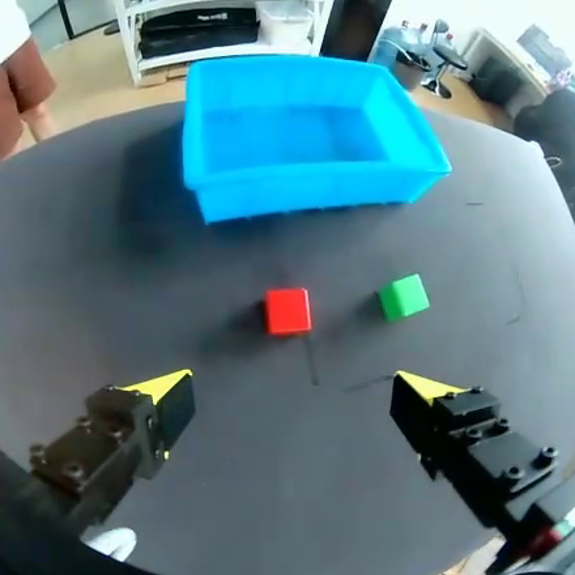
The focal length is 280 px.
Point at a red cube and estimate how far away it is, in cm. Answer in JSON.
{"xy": [289, 310], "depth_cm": 19.5}
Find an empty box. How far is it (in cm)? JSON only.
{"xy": [306, 191], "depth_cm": 21.5}
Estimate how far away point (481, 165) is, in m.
0.330
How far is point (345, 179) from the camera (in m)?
0.207
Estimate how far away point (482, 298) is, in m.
0.258
